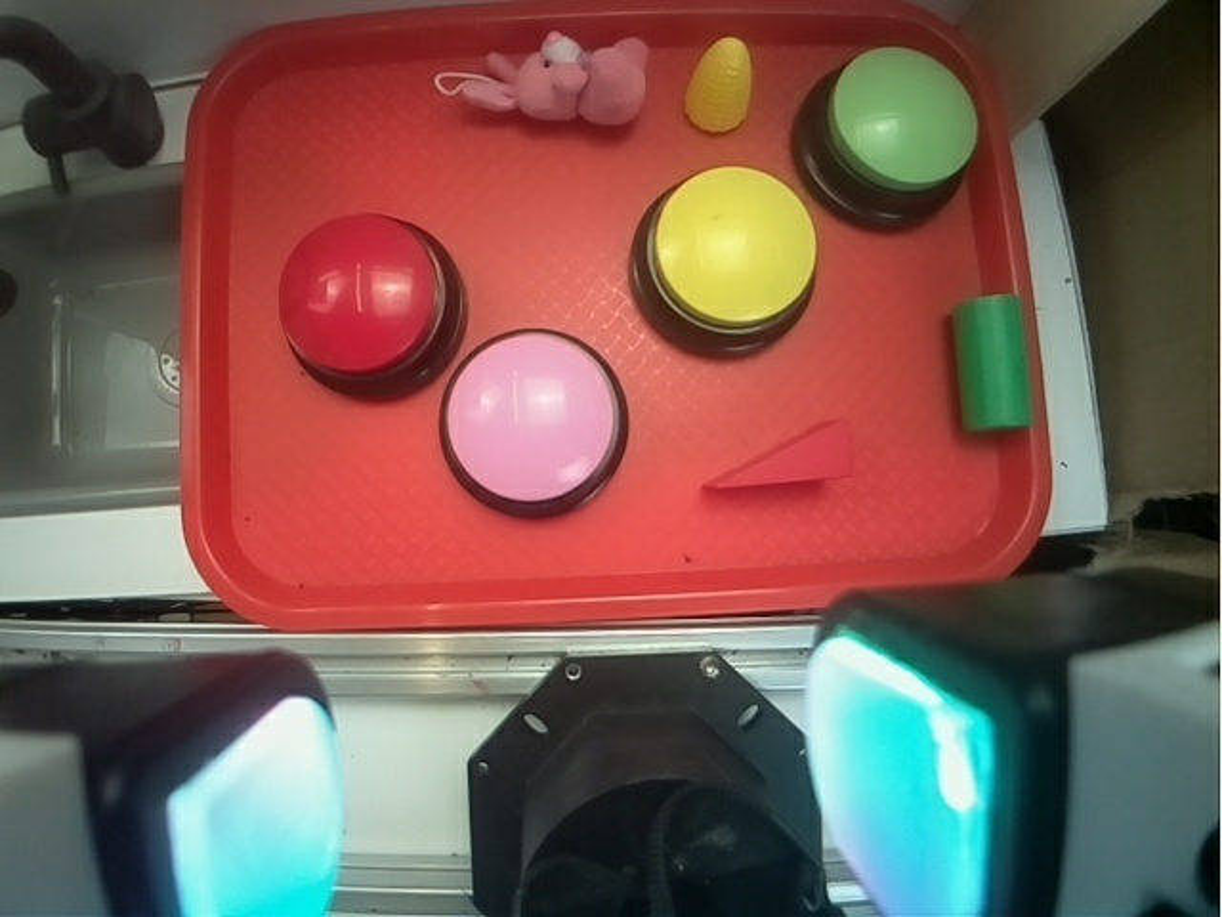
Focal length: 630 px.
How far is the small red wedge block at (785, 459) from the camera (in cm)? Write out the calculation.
Physical size ≈ 5.7 cm
Edge pixels: (725, 472), (852, 445)
Size in the image = √((852 - 725)² + (472 - 445)²) = 130 px
Depth = focal length · physical size / size in the image = 630 · 5.7 / 130 = 27.6 cm
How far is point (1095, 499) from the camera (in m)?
0.309
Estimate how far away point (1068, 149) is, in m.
0.313
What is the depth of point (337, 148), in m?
0.312
